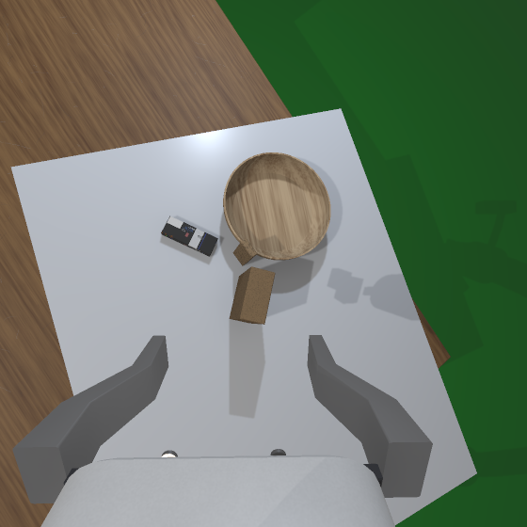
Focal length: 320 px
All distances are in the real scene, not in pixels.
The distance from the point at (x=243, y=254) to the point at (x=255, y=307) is 7.6 centimetres.
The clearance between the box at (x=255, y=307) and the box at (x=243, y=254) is 1.4 centimetres.
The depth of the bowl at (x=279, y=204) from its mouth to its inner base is 2.7 centimetres.
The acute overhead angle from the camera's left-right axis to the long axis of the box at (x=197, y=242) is 23°.
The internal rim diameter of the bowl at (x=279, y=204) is 13.5 centimetres.
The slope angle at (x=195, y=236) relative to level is 0°.
